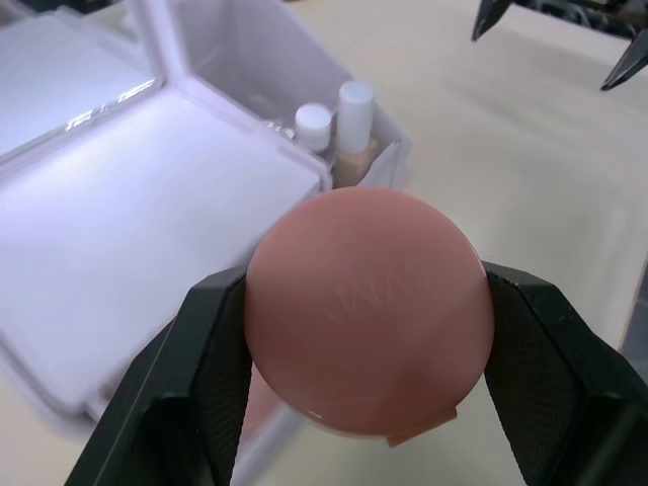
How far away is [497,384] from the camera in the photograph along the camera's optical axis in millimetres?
80

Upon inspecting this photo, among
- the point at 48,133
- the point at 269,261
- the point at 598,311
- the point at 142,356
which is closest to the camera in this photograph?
the point at 142,356

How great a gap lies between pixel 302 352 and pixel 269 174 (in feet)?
0.524

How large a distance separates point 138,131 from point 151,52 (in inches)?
1.80

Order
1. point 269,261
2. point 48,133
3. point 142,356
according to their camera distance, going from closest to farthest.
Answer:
point 142,356 → point 269,261 → point 48,133

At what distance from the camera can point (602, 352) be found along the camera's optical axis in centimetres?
5.9

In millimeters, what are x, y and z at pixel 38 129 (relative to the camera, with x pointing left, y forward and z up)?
(166, 229, 66)

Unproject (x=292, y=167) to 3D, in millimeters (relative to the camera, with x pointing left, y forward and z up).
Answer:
(18, 226, 42)

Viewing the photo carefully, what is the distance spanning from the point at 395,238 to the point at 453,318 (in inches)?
0.77

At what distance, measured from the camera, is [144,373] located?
5.9 centimetres

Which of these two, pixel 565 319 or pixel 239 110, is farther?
pixel 239 110

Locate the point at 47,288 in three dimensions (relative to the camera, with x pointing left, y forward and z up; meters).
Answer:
(0.126, 0.179, -0.021)

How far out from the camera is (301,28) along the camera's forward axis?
0.299m

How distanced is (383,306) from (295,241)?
23 mm

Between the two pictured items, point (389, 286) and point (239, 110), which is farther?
point (239, 110)

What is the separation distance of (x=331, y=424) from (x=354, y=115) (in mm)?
224

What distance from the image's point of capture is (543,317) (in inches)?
2.57

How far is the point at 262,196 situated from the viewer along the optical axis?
0.214 meters

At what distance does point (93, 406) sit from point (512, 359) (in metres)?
0.156

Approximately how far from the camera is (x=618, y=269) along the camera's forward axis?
329 millimetres

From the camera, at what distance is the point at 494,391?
3.21 inches

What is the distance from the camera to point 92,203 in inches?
8.21
